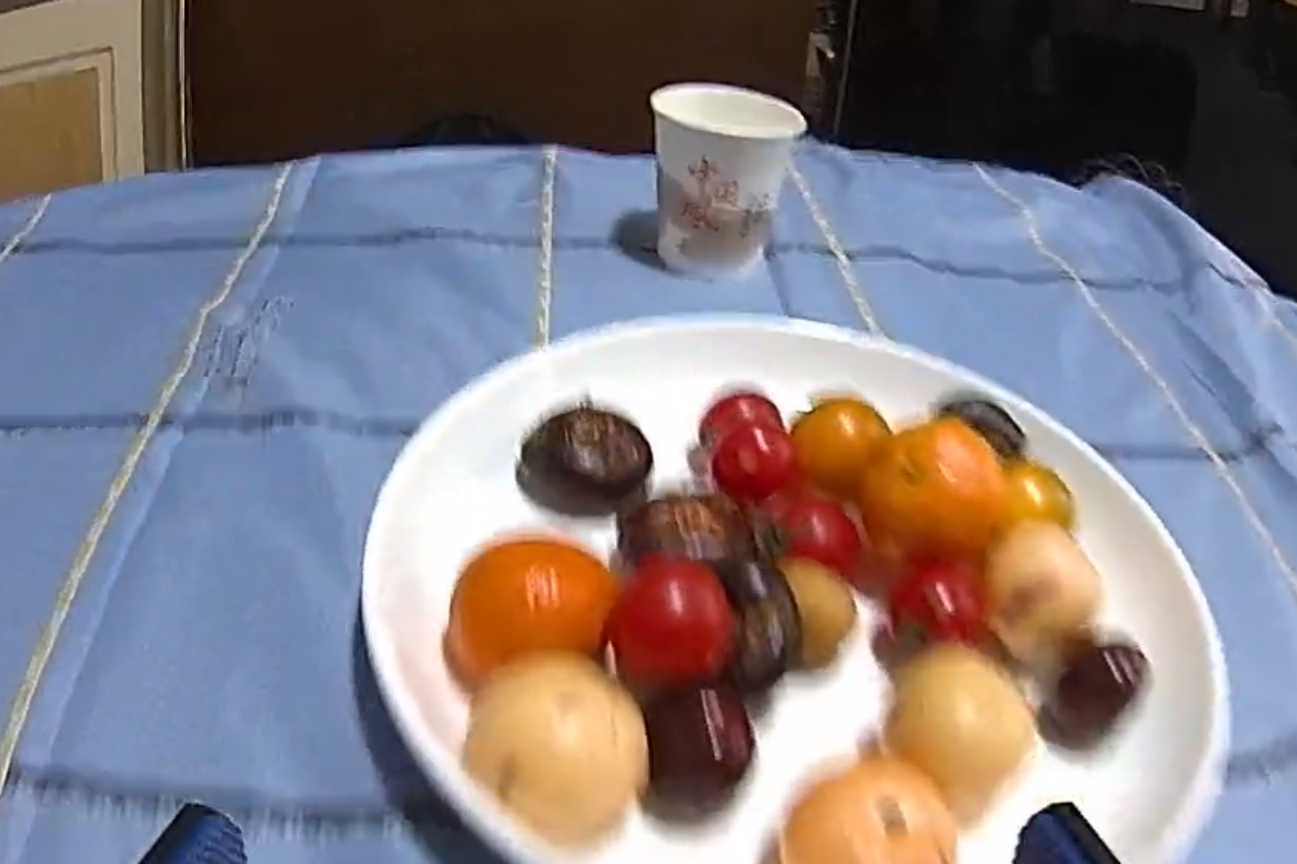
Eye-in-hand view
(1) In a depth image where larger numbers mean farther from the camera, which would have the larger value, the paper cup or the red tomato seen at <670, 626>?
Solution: the paper cup
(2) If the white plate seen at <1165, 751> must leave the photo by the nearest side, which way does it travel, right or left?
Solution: right
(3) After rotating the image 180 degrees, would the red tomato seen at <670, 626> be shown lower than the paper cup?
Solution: no
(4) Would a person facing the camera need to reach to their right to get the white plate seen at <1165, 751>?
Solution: no
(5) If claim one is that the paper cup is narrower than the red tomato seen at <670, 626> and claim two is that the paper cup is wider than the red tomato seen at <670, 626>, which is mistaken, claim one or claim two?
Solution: claim one
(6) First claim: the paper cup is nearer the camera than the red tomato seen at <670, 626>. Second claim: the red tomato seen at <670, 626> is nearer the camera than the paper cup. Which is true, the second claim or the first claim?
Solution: the second claim
